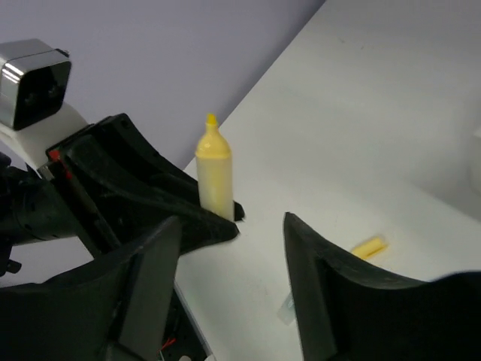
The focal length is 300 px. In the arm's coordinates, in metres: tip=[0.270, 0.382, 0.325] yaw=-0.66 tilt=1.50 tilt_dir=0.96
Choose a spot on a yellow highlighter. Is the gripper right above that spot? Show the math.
Yellow highlighter: pixel (213, 153)
Where the gripper would land: (374, 318)
Error right in the picture ≈ -0.017 m
Error up in the picture ≈ 0.054 m
Picture right, in the arm's axes = (cos(yaw), sin(yaw)) = (cos(-0.66), sin(-0.66)) = (0.790, -0.613)
Picture up, in the arm's axes = (-sin(yaw), cos(yaw)) = (0.613, 0.790)
Move = error right × picture right + error up × picture up = -0.017 × (0.790, -0.613) + 0.054 × (0.613, 0.790) = (0.020, 0.053) m
Goal = tip + move = (0.270, 0.382) + (0.020, 0.053) = (0.290, 0.435) m
Distance to move = √(0.020² + 0.053²) = 0.057 m
Lined up (within 0.02 m)? 0.057 ≥ 0.02, so no
